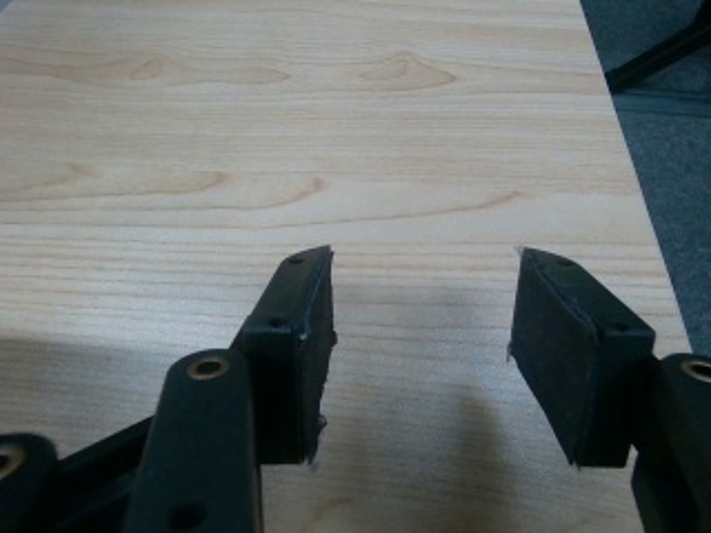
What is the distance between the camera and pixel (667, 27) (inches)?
50.3 in.
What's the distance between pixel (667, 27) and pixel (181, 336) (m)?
1.608 m.
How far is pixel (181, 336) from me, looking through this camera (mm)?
134 mm.
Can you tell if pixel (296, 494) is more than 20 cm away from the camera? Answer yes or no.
No.
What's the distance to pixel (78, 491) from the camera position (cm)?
6.2 cm.
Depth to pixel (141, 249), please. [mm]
150 mm.
